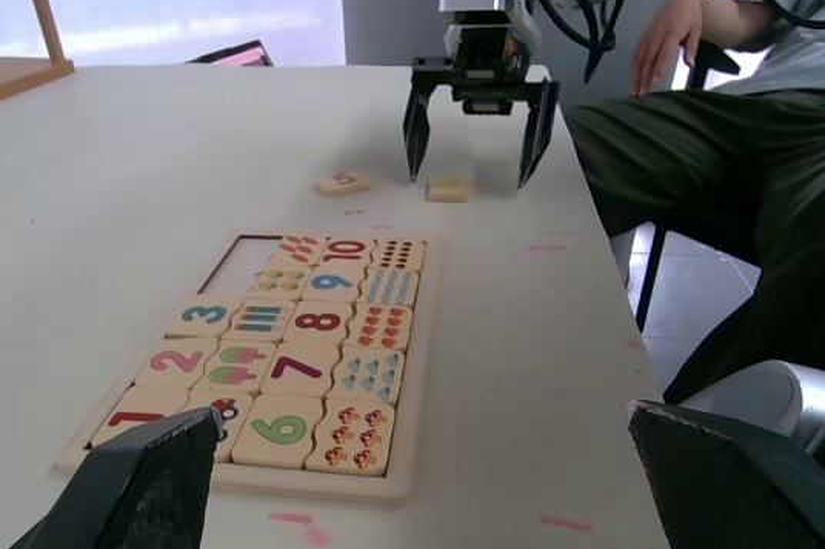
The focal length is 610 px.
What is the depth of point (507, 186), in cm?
42.8
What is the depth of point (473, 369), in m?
0.26
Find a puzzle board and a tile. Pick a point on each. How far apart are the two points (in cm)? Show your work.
Puzzle board: pixel (302, 336), depth ≈ 27.7 cm
Tile: pixel (279, 431), depth ≈ 22.7 cm
Offset in the image plane ≈ 3.8 cm
Depth offset = 27.7 − 22.7 = 5.0 cm
Total distance = √(offset in the image plane² + depth offset²) = √(3.8² + 5.0²) = 6.3 cm
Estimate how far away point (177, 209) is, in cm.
40.5
